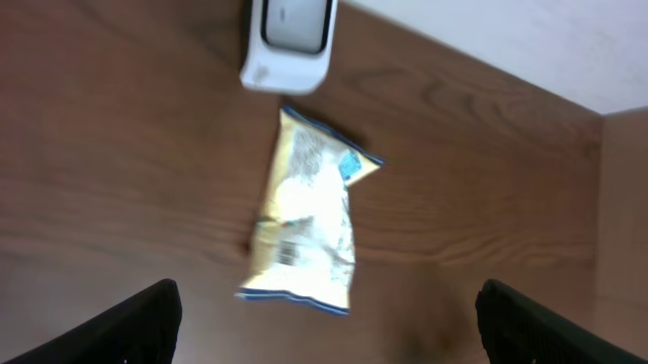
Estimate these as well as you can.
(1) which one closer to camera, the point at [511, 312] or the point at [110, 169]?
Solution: In this photo, of the point at [511, 312] and the point at [110, 169], the one closer to the camera is the point at [511, 312].
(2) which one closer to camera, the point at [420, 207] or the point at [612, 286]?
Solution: In this photo, of the point at [420, 207] and the point at [612, 286], the one closer to the camera is the point at [420, 207].
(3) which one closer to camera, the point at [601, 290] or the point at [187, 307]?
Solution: In this photo, of the point at [601, 290] and the point at [187, 307], the one closer to the camera is the point at [187, 307].
